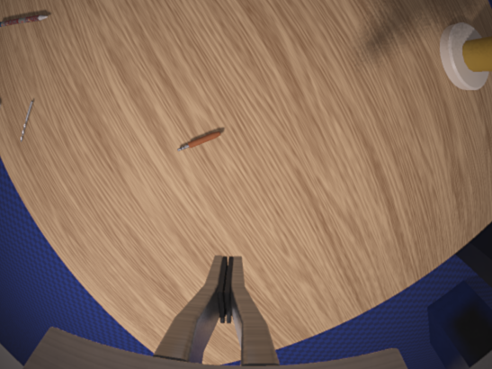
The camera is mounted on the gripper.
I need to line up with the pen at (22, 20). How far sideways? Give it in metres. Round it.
left 0.31 m

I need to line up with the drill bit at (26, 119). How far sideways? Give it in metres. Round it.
left 0.30 m

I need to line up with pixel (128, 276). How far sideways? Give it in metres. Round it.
left 0.17 m

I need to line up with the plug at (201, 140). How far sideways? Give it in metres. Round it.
left 0.04 m

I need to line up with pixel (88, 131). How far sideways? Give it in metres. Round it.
left 0.18 m

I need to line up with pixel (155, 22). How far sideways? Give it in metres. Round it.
left 0.09 m

